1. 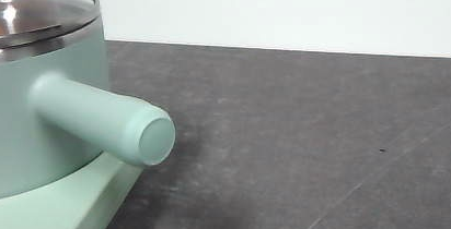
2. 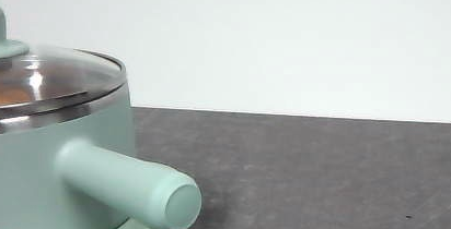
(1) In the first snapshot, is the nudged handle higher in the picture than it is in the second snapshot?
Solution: yes
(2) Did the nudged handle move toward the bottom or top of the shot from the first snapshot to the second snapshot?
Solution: bottom
